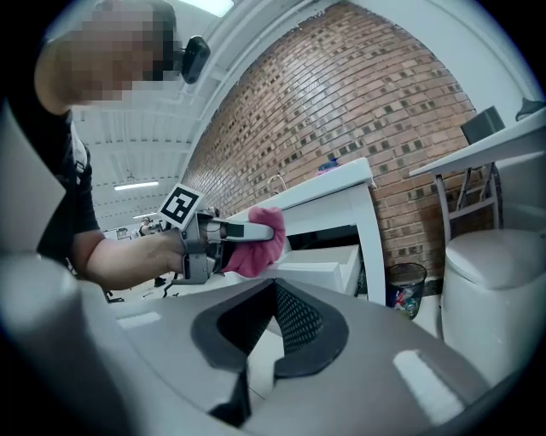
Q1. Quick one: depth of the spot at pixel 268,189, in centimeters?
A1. That's 109.8 centimeters.

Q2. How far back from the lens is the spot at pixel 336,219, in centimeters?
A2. 32.9 centimeters, roughly.

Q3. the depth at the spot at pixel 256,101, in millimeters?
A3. The spot at pixel 256,101 sits about 989 millimeters away.

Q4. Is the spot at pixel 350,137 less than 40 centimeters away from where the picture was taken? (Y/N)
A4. N

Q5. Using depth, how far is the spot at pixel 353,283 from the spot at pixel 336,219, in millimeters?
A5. roughly 167 millimeters

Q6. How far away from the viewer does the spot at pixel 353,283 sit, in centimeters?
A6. Roughly 22.4 centimeters.

